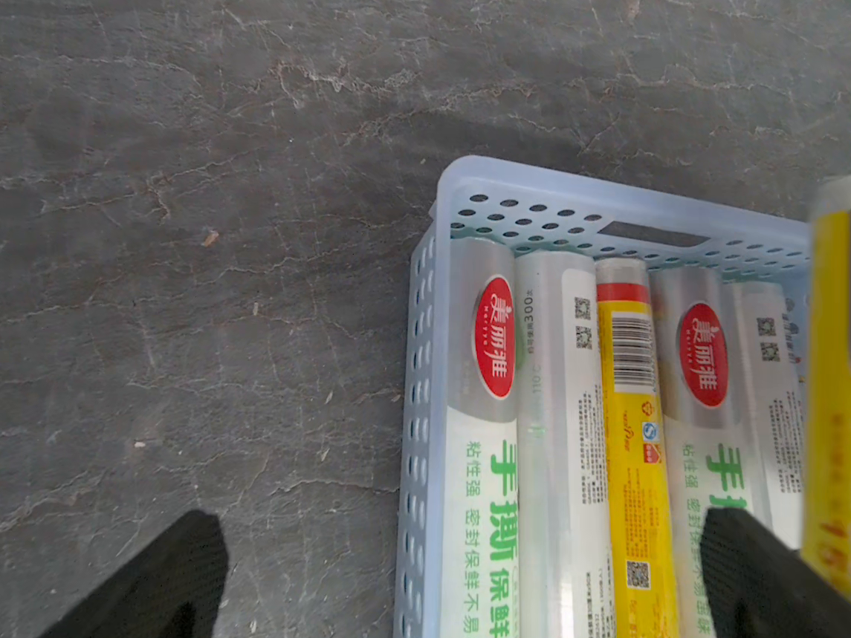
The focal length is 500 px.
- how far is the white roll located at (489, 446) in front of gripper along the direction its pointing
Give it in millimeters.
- Looks like 96 millimeters.
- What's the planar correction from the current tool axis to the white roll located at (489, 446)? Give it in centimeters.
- To center the white roll located at (489, 446) on the tool axis, the gripper moves 1.6 centimeters to the right and 7.6 centimeters down.
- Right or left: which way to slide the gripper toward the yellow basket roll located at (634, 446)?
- Right.
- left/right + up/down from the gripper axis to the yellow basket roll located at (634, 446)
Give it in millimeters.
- The sideways and vertical offset from the gripper's axis to the yellow basket roll located at (634, 446) is 90 millimeters to the right and 102 millimeters down.
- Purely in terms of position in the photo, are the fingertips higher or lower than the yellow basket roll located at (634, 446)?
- The fingertips are lower in the photo.
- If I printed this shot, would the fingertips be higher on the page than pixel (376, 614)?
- Yes.
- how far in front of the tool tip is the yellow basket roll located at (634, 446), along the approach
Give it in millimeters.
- Roughly 121 millimeters.
